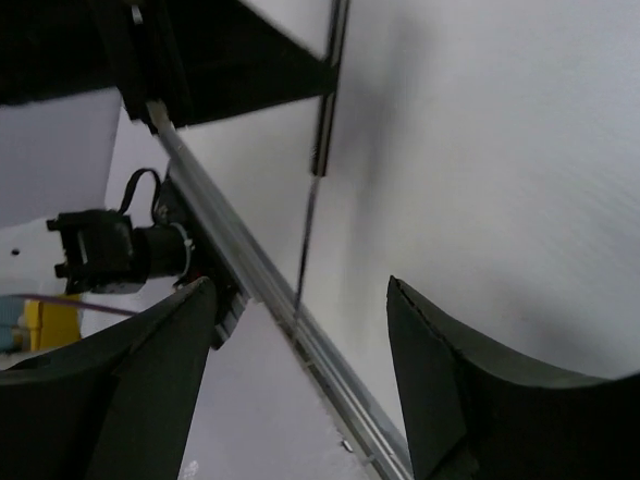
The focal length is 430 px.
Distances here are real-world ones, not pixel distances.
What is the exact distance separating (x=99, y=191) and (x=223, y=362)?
444 millimetres

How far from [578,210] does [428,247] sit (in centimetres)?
9.2

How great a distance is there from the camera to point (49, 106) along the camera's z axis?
61.4 centimetres

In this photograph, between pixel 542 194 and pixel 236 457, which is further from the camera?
pixel 236 457

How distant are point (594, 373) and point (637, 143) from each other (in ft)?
0.377

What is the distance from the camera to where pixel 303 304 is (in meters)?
0.383

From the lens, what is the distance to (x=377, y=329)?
321mm

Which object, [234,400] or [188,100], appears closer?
[188,100]

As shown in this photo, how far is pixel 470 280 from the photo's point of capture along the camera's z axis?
261 mm

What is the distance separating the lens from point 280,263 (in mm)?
402

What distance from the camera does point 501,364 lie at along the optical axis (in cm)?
7.6

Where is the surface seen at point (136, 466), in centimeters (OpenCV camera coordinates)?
(-3.7, 4.6, 8.5)

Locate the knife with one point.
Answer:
(317, 157)

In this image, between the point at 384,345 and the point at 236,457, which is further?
the point at 236,457

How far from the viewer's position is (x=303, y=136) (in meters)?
0.363

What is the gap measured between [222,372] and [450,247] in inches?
13.25

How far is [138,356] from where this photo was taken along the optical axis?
3.34 inches

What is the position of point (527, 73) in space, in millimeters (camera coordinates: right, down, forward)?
(112, -90, 228)
